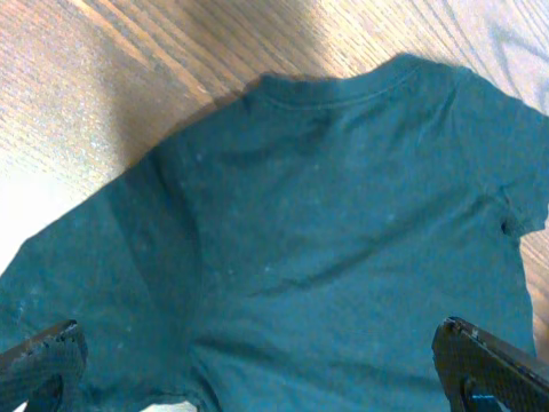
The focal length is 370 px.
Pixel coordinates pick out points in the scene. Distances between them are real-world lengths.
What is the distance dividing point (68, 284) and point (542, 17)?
0.548 metres

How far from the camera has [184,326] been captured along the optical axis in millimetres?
268

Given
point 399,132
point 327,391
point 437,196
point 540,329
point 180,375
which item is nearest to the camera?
point 180,375

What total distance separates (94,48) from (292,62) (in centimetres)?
14.6

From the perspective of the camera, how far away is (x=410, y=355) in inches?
14.39

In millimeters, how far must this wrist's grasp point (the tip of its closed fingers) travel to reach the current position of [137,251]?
181

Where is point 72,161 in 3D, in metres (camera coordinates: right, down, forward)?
(-0.129, -0.028, 0.232)

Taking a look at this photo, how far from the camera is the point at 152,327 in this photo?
0.258m

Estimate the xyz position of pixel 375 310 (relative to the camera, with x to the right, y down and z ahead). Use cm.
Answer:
(9.3, 9.6, 34.5)

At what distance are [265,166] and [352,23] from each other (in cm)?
14.9

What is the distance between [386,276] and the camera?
349mm

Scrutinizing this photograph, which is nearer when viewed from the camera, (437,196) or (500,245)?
(437,196)

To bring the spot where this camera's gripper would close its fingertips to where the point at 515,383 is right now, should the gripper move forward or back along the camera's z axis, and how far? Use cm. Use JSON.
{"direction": "back", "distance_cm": 2.7}

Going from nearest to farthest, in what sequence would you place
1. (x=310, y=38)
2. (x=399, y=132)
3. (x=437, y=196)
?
(x=310, y=38) → (x=399, y=132) → (x=437, y=196)

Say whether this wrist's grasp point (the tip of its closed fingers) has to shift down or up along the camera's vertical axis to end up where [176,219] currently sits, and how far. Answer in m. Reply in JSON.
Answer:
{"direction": "up", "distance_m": 0.024}

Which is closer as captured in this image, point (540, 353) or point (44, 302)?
point (44, 302)

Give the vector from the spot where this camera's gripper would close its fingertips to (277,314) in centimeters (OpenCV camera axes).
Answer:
(0.6, 5.3, 20.5)

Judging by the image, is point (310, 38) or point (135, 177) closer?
point (135, 177)

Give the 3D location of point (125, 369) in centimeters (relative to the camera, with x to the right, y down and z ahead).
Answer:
(-10.3, 11.3, 25.1)

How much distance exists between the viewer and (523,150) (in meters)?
0.429

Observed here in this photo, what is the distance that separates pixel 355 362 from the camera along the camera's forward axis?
33.7 centimetres

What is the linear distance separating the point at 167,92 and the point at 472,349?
23.9 centimetres

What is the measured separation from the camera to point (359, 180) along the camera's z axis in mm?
332

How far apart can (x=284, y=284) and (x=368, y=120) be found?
0.530ft

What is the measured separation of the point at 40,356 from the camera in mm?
74

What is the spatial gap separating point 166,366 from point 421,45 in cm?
35.6

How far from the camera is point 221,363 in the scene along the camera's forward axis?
0.280 metres
